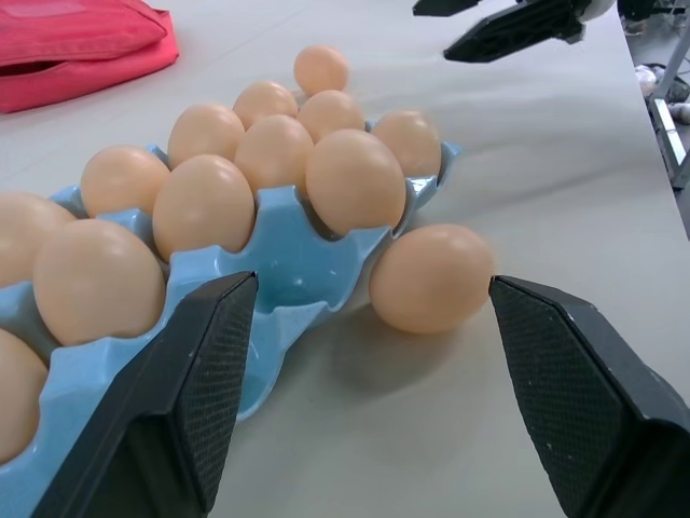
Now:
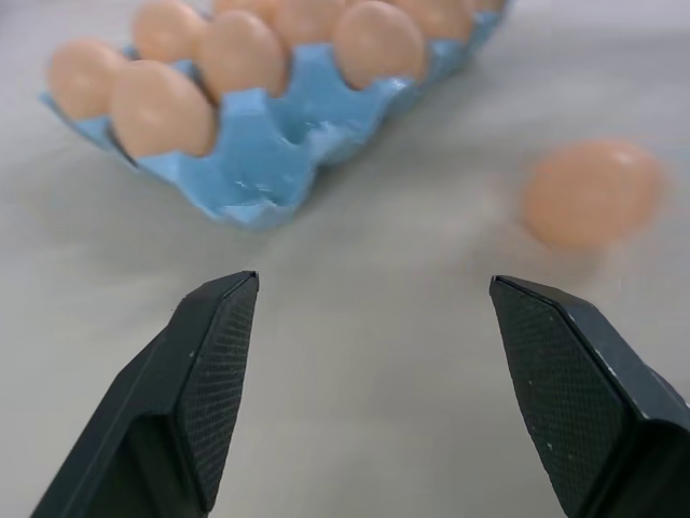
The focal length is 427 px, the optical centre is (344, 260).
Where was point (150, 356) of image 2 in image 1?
on the gripper
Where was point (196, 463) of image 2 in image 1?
on the gripper
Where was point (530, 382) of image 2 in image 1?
on the gripper
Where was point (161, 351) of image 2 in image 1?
on the gripper
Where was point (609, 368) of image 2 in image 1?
on the gripper
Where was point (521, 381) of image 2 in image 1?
on the gripper
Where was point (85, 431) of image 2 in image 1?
on the gripper
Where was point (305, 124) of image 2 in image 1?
hidden
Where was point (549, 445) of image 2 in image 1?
on the gripper
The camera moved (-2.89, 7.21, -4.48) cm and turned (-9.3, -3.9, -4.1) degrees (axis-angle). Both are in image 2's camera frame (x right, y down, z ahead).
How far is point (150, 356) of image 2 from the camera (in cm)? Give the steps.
Match in image 1: it moves with the camera, so can't triangulate
Estimated depth ≈ 6.5 cm
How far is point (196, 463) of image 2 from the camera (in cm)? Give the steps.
Match in image 1: it moves with the camera, so can't triangulate
Estimated depth ≈ 6.4 cm
